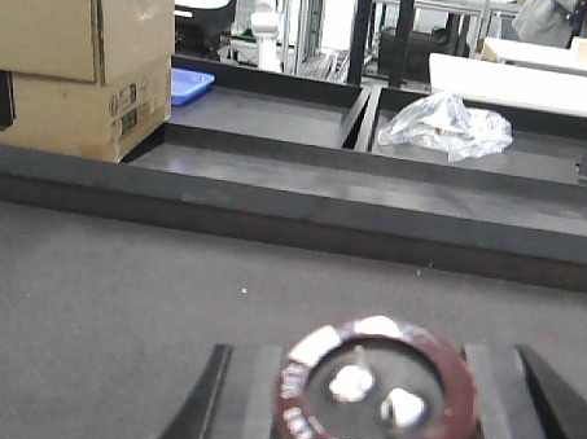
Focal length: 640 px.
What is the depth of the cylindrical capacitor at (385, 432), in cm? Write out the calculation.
Physical size ~ 2.7 cm
Edges: (276, 432), (473, 432)
Apparent size = 473 - 276 = 197 px
Distance from the camera = focal length * physical size / apparent size = 640 * 2.7 / 197 = 8.8 cm
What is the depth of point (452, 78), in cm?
197.4
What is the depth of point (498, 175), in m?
0.998
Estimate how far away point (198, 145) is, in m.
1.037
